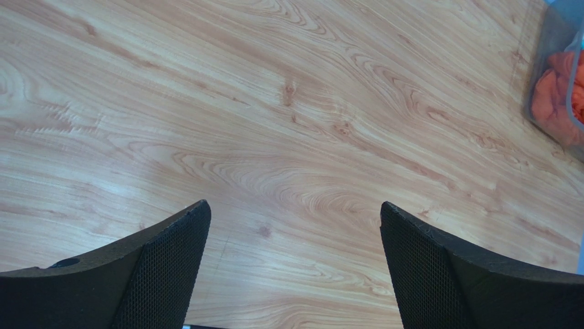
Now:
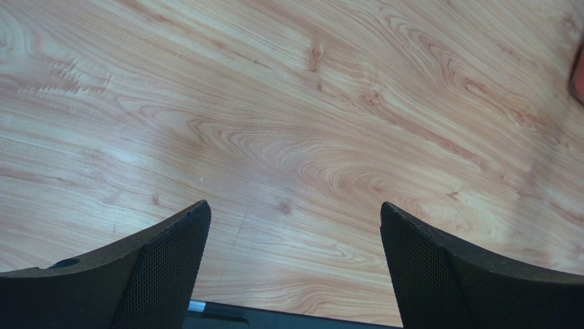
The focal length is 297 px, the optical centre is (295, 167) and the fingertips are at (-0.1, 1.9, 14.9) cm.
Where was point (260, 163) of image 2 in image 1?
[241, 190]
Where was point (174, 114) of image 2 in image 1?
[160, 148]
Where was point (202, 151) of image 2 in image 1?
[186, 181]
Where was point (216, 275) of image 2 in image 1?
[201, 298]
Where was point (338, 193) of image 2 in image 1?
[315, 216]
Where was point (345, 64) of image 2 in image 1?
[317, 98]
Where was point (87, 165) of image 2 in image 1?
[78, 198]
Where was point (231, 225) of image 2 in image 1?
[214, 250]
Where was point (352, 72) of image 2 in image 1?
[323, 105]
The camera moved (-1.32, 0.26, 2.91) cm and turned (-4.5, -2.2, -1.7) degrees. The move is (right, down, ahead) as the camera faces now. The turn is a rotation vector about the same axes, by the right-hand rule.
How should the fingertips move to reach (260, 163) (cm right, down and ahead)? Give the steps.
In image 1: (241, 190)
Lens distortion: small
Without the rotation = (241, 190) rotated by (4.5, 2.2, 1.7) degrees = (253, 165)
Shift in x = 253 − 260 = -7 px, too small to triangulate
Estimated depth ≈ 31.6 cm
Right of the camera = (x − centre x) × depth / focal length = (260 − 295) × 31.6 / 297 = -3.7 cm
Down from the camera = (y − centre y) × depth / focal length = (163 − 167) × 31.6 / 297 = -0.4 cm
Offset = (right, down, depth) − fingertips = (-3.7, -0.4, 31.6) − (-0.1, 1.9, 14.9) = (-3.6, -2.3, 16.7) cm
Would the fingertips close on that exact spot? no
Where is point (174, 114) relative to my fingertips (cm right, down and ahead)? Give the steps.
In image 1: (160, 148)
Lens distortion: small
Without the rotation = (160, 148) rotated by (4.5, 2.2, 1.7) degrees = (173, 121)
Shift in y = 121 − 114 = 7 px, too small to triangulate
Estimated depth ≈ 27.9 cm
Right of the camera = (x − centre x) × depth / focal length = (174 − 295) × 27.9 / 297 = -11.4 cm
Down from the camera = (y − centre y) × depth / focal length = (114 − 167) × 27.9 / 297 = -5.0 cm
Offset = (right, down, depth) − fingertips = (-11.4, -5.0, 27.9) − (-0.1, 1.9, 14.9) = (-11.3, -6.9, 13.0) cm
Would the fingertips close on that exact spot? no
